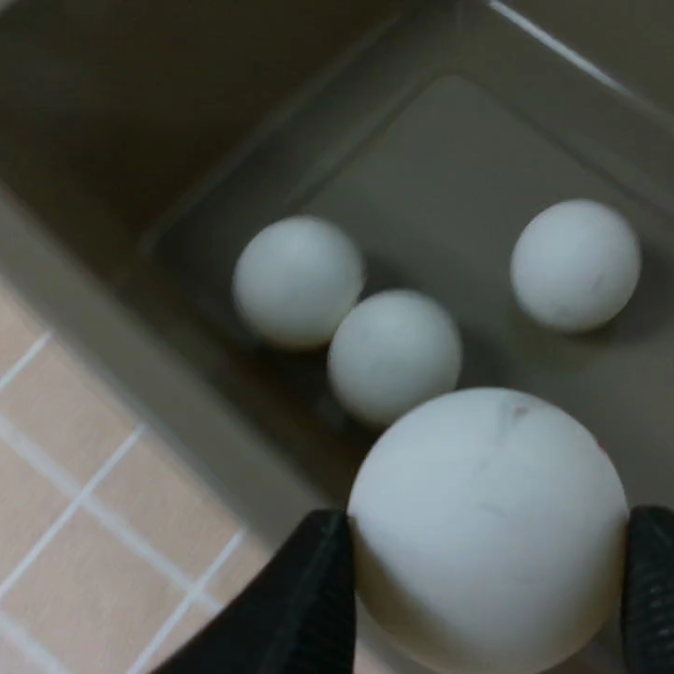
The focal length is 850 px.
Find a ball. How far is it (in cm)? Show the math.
Location: (576, 256)
Opposite edges: (545, 325), (605, 206)
Size in the image = sqrt((605 - 545)^2 + (325 - 206)^2) = 133 px
Actual size ≈ 4.1 cm
Distance = focal length * actual size / size in the image = 850 * 4.1 / 133 = 26.2 cm
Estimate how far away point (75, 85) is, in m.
0.250
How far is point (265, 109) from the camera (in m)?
0.310
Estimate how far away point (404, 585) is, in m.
0.108
